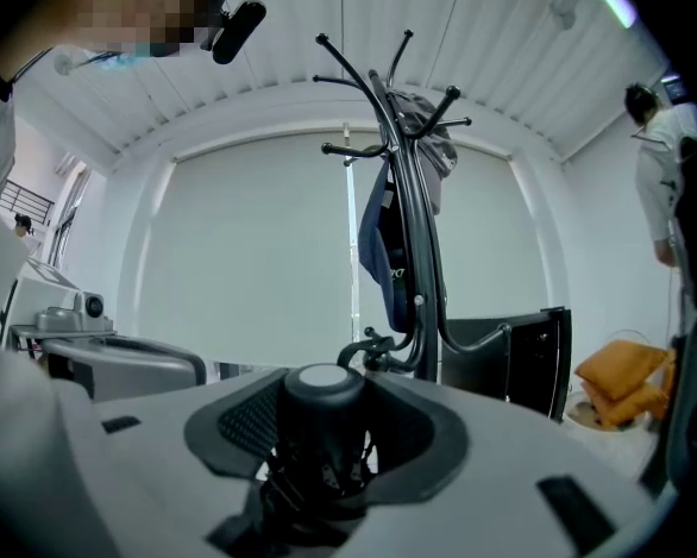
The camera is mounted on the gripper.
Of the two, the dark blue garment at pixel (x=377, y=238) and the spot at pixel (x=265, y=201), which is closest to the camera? The dark blue garment at pixel (x=377, y=238) is nearer.
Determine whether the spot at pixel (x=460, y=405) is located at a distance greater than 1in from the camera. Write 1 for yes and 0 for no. 1
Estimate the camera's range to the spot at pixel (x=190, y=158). Depth: 116.3cm.
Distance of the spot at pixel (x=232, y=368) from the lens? 93.6cm, roughly.
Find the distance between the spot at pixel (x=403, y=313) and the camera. Close to 22.0cm.
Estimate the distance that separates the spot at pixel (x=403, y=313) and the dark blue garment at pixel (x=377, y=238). Roughly 10.7cm in a straight line.
